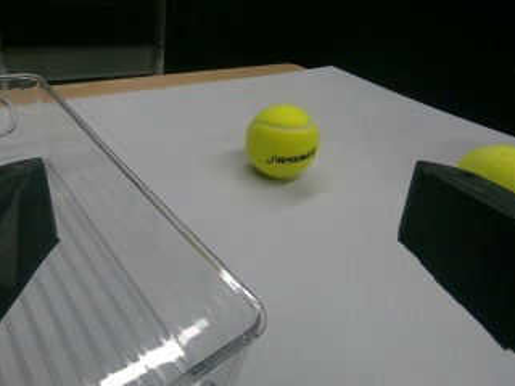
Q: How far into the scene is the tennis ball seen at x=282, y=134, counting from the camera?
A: 29 centimeters.
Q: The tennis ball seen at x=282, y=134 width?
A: 6 centimeters.
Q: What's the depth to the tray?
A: 19 centimeters.
